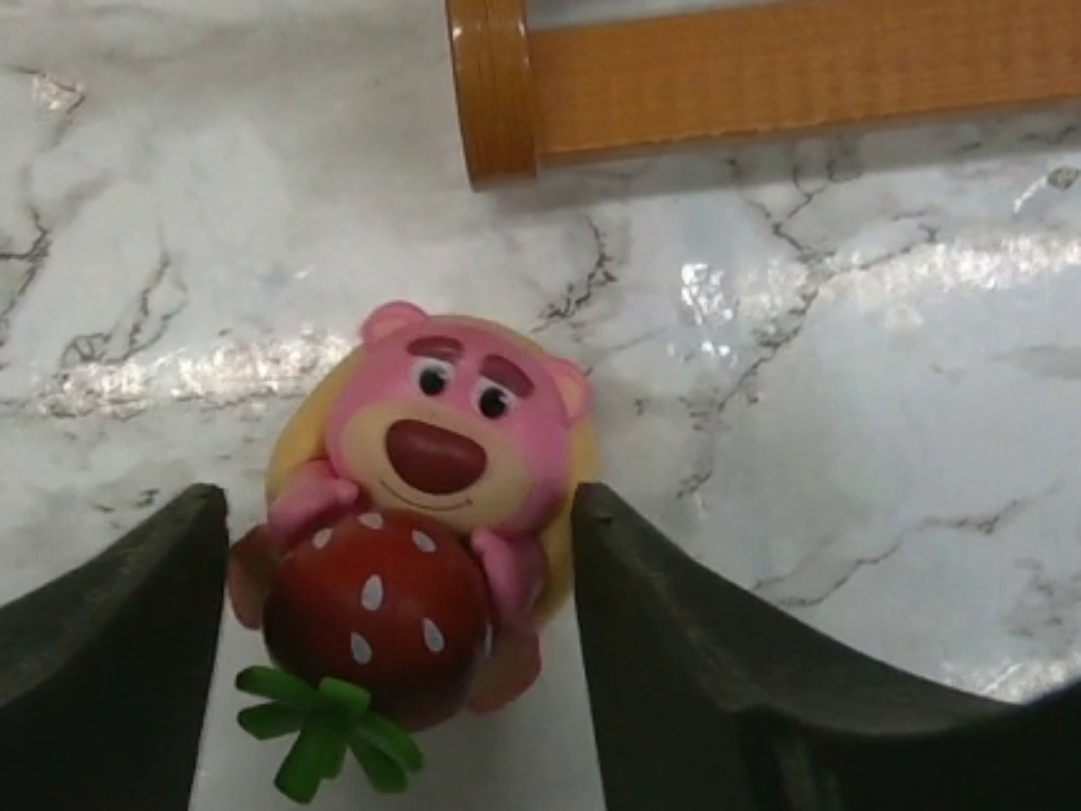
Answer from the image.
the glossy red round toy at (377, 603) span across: 30 millimeters
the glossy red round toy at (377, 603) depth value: 129 millimeters
